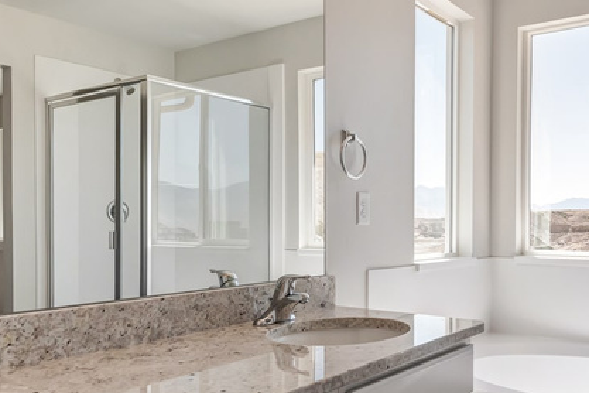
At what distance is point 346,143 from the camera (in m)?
2.05

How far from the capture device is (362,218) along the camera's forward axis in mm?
2130

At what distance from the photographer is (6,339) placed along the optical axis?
1.19 metres

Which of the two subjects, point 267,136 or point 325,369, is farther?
point 267,136

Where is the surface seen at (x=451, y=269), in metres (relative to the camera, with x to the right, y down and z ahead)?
(0.73, 0.34, 2.67)

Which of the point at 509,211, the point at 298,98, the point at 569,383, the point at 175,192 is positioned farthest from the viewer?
the point at 509,211

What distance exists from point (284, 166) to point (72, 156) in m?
0.70

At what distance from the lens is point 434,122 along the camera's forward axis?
2.86 meters

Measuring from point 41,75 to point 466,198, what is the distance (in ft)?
7.11

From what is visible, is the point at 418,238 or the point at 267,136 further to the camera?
the point at 418,238

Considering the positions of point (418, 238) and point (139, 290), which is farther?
point (418, 238)

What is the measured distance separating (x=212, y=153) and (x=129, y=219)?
13.8 inches

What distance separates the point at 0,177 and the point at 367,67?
1.35 meters

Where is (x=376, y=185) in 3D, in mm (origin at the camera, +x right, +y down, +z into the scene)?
(318, -38, 2212)

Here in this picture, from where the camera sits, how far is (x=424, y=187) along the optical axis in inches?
109

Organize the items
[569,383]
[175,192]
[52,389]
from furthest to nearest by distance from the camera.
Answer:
1. [569,383]
2. [175,192]
3. [52,389]

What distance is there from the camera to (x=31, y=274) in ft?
4.10

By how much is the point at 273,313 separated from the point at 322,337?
0.16 metres

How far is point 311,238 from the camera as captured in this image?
6.34ft

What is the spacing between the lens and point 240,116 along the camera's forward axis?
1757 mm

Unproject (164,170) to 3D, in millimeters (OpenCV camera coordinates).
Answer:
(-313, -63, 1552)

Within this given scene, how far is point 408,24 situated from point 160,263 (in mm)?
1491

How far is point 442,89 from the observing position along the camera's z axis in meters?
2.94
